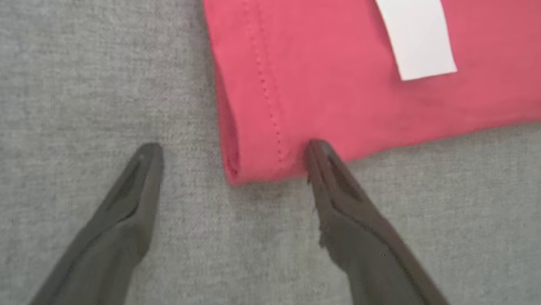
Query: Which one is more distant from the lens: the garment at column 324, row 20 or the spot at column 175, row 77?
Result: The garment at column 324, row 20
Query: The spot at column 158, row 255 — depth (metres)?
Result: 0.097 meters
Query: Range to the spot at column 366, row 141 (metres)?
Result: 0.124 meters
